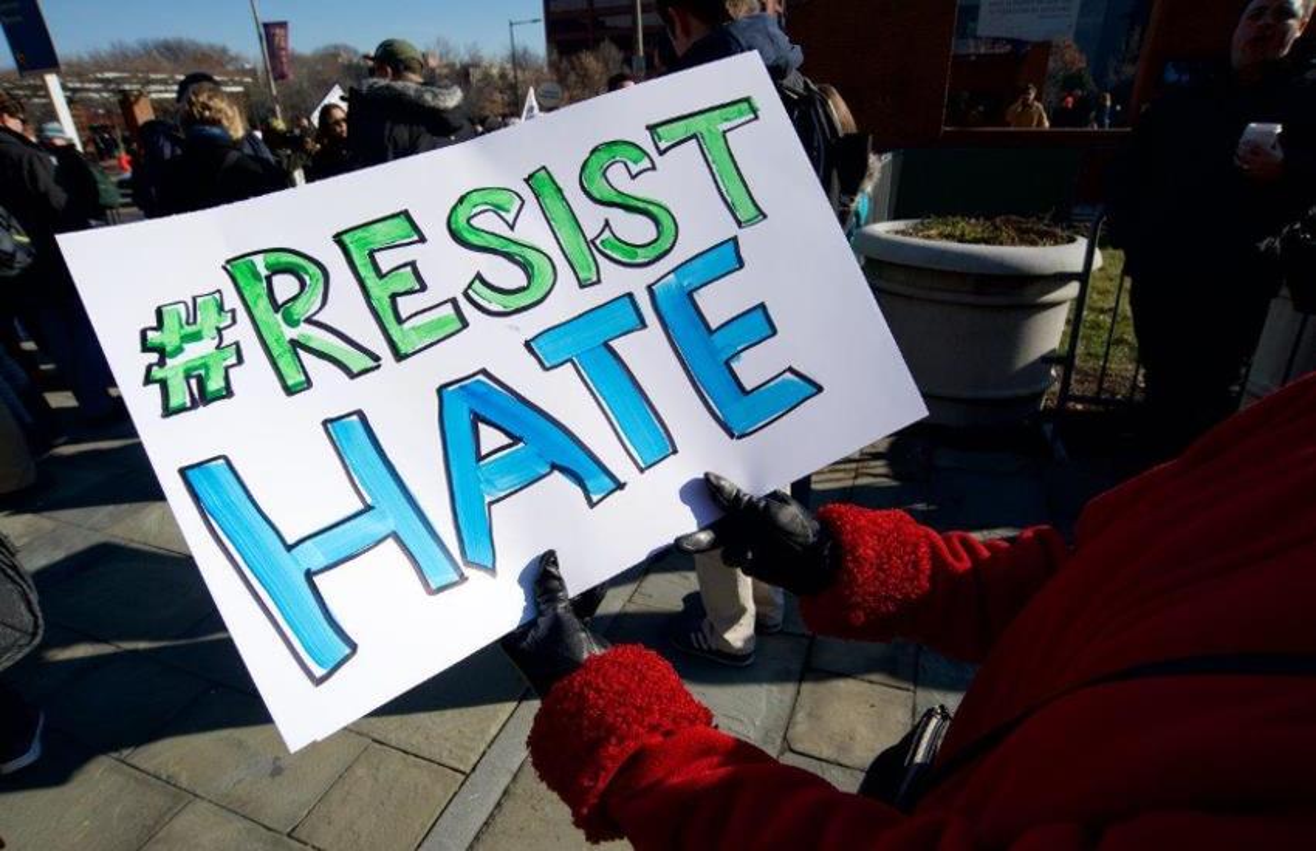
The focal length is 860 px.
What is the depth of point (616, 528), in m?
0.744
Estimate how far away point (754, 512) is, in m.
0.782
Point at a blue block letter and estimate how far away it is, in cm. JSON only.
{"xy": [321, 548], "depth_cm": 66.8}
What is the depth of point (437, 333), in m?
0.735
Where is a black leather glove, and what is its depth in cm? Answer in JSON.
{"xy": [767, 539], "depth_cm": 78.6}
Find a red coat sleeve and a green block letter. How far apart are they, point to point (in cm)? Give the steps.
Red coat sleeve: pixel (928, 582), depth ≈ 78.6 cm
Green block letter: pixel (294, 316), depth ≈ 70.3 cm
Difference across the image ≈ 59.2 cm
Depth difference = 78.6 - 70.3 = 8.3 cm
Total distance = √(difference across the image² + depth difference²) = √(59.2² + 8.3²) = 59.8 cm
